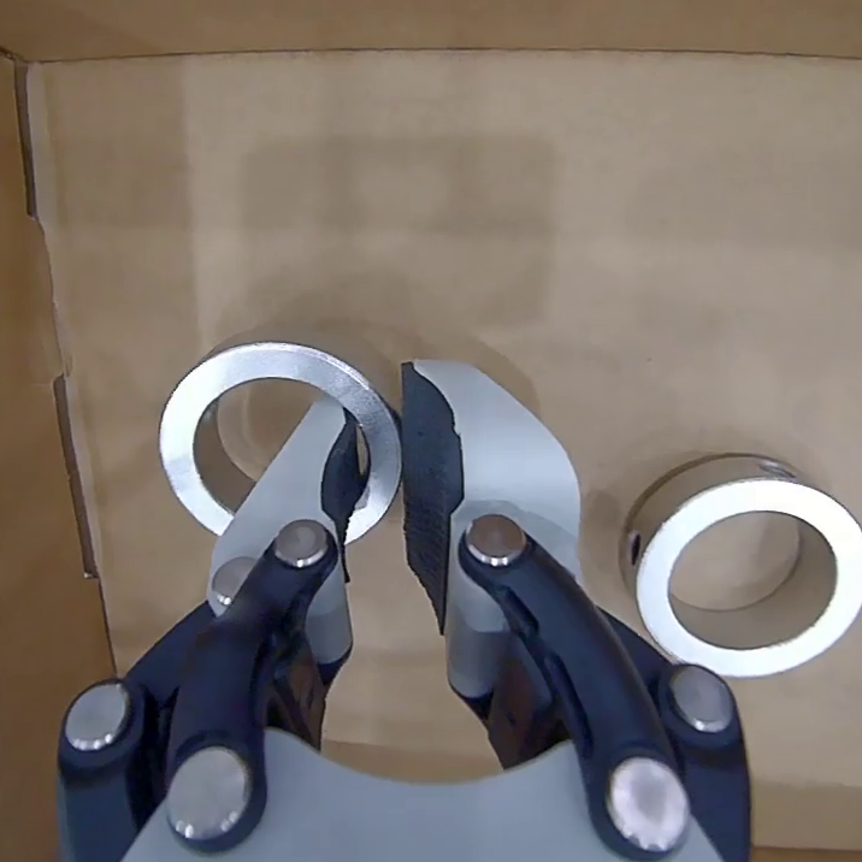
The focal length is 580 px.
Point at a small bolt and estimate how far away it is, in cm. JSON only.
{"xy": [494, 541], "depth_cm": 8.5}
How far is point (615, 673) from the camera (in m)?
0.069
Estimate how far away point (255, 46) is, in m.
0.118
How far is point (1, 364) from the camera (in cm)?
13.0
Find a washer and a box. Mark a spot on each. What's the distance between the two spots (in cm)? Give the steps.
Washer: at (767, 637), depth ≈ 12.9 cm
Box: at (820, 130), depth ≈ 11.2 cm
Gap in the image plane ≈ 10.9 cm
Depth gap = 12.9 - 11.2 = 1.7 cm
Distance = √(gap in the image plane² + depth gap²) = √(10.9² + 1.7²) = 11.0 cm
